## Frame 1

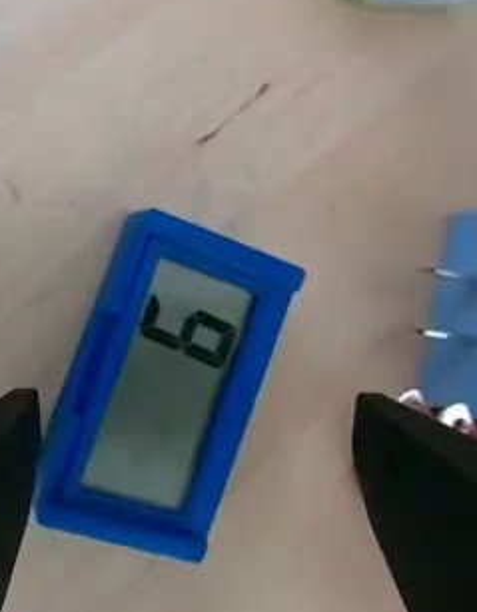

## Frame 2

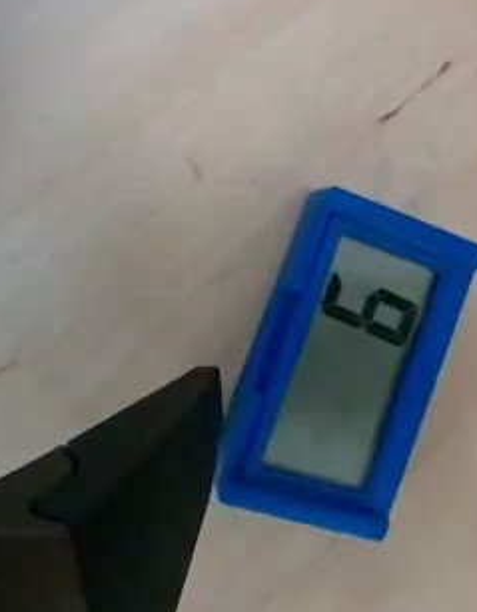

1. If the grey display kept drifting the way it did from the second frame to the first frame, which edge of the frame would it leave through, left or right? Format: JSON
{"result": "left"}
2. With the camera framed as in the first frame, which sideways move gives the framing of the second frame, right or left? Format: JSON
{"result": "left"}
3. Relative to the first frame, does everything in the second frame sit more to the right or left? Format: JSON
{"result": "right"}
